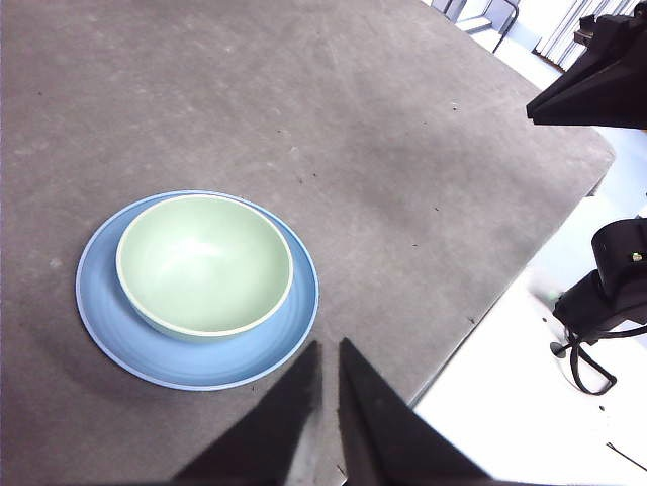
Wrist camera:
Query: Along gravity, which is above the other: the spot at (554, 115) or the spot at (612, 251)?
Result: spot at (554, 115)
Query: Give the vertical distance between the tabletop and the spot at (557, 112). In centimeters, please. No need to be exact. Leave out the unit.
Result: 24
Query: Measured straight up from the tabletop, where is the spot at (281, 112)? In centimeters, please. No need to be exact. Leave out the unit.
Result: 0
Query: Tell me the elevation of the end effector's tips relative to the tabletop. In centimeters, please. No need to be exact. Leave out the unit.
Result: 26
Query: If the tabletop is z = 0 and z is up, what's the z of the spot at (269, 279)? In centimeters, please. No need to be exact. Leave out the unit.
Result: 2
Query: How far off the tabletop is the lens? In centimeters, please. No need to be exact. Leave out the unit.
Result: 37
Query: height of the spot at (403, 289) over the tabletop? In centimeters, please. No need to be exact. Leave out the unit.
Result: 0
